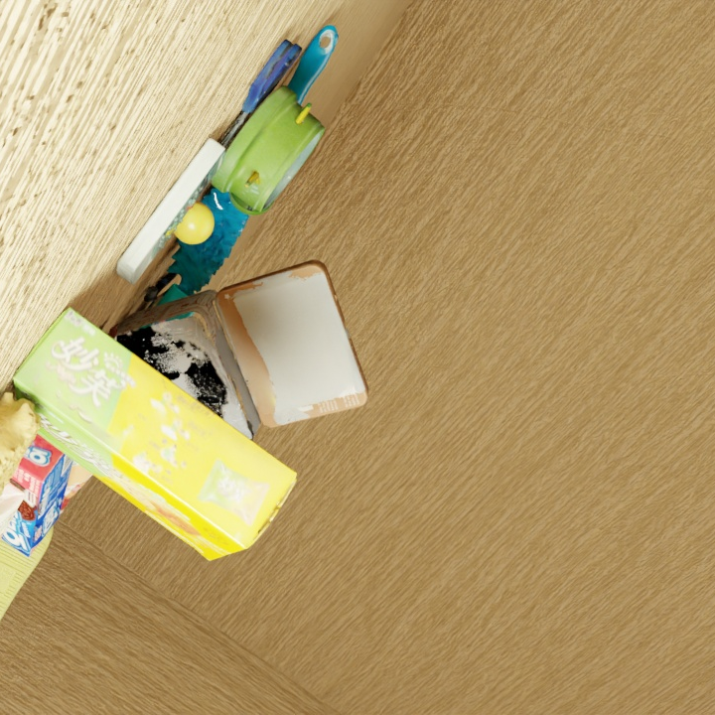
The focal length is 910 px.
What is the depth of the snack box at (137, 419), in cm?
71.0
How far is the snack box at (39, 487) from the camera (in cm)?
85.9
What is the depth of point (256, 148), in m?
0.972
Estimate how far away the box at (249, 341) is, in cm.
103.4
